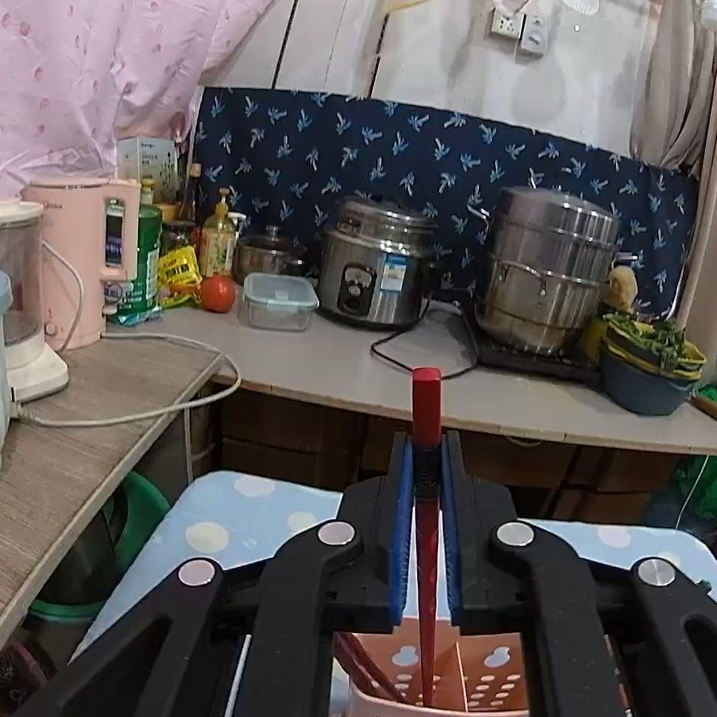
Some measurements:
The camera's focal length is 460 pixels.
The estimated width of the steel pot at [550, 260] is 257 mm.
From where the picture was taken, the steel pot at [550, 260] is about 860 mm away.
